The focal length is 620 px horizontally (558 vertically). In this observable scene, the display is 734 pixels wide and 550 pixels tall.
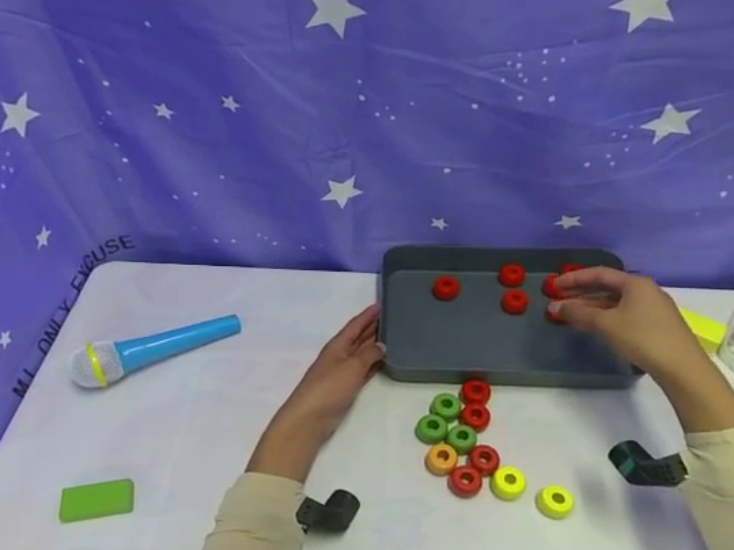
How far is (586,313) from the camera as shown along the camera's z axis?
54.2 centimetres

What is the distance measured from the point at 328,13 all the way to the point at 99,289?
44.7cm

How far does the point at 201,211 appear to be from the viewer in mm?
729

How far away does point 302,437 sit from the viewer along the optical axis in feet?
1.737

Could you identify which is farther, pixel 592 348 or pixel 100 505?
pixel 592 348

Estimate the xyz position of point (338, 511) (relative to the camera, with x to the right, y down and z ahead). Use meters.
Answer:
(-0.023, 0.215, 0.507)

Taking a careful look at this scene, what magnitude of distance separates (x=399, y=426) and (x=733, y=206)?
42.1 cm

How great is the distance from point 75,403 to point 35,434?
0.048 metres

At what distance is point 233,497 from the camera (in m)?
0.494

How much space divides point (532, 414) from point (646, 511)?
0.128m

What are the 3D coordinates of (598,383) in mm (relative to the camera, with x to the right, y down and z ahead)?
(232, 122, 635)

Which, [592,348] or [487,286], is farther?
[487,286]

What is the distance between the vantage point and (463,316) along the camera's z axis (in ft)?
2.276

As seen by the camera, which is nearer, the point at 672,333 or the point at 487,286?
the point at 672,333

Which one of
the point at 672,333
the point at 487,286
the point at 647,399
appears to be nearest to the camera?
the point at 672,333

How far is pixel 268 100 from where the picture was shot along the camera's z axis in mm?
577

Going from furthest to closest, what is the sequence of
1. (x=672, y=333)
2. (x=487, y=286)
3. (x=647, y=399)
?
(x=487, y=286) → (x=647, y=399) → (x=672, y=333)

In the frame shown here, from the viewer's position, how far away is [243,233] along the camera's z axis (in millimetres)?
745

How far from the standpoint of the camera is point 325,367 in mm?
574

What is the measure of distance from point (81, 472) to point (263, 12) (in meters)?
0.486

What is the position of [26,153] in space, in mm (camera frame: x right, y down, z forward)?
(-343, -135, 610)

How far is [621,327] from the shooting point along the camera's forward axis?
511 millimetres

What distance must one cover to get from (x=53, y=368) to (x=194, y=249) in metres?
0.229
